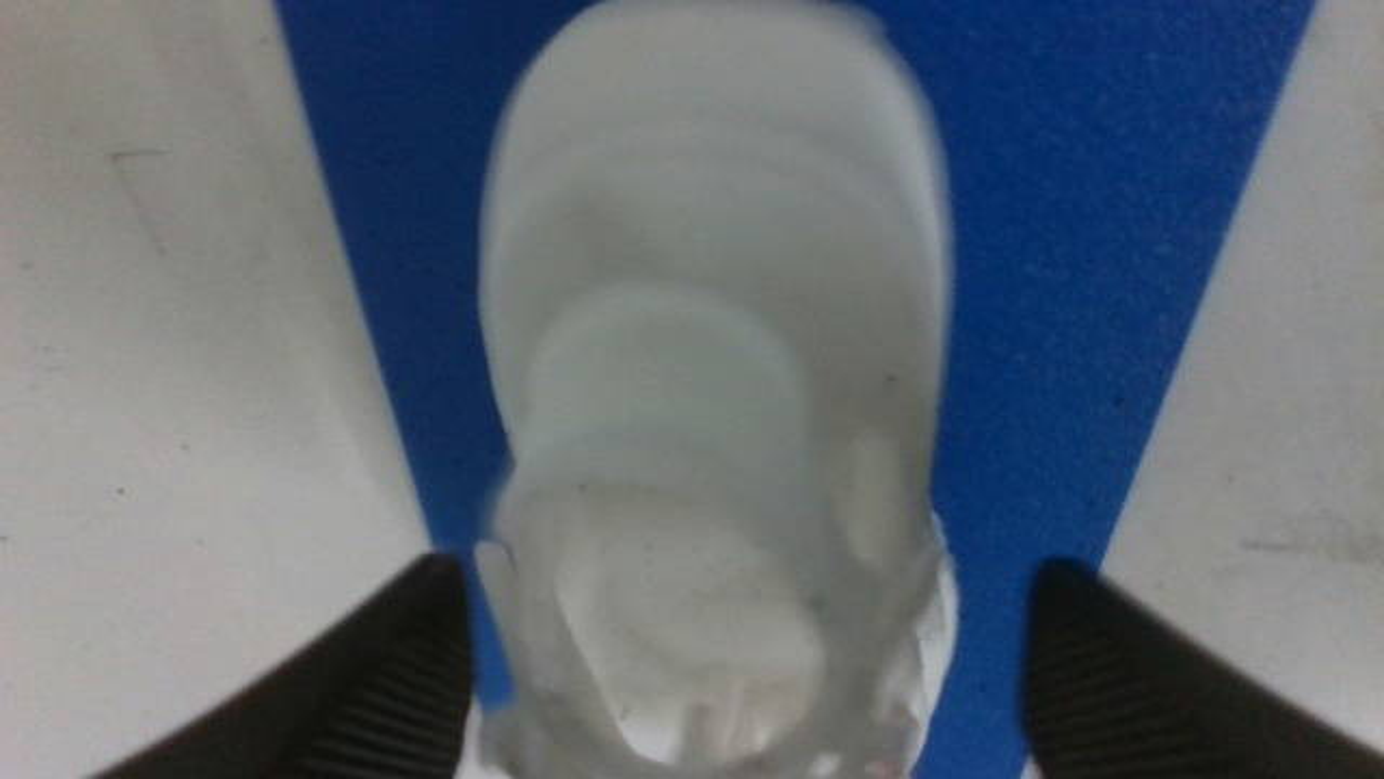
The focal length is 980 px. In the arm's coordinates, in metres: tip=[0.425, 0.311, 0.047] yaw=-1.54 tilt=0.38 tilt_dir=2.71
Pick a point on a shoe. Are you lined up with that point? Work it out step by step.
Shoe: pixel (714, 412)
Spot straight below the gripper: (763, 550)
Offset right in the picture ≈ -0.009 m
Offset up in the picture ≈ 0.013 m
Picture right, in the arm's axes = (cos(yaw), sin(yaw)) = (cos(-1.54), sin(-1.54)) = (0.031, -1.000)
Picture up, in the arm's axes = (-sin(yaw), cos(yaw)) = (1.000, 0.031)
Move = offset right × picture right + offset up × picture up = -0.009 × (0.031, -1.000) + 0.013 × (1.000, 0.031) = (0.013, 0.009) m
Goal = tip + move = (0.425, 0.311) + (0.013, 0.009) = (0.438, 0.320) m
Distance to move = √(0.013² + 0.009²) = 0.016 m
Lined up (within 0.02 m)? 0.016 < 0.02, so yes
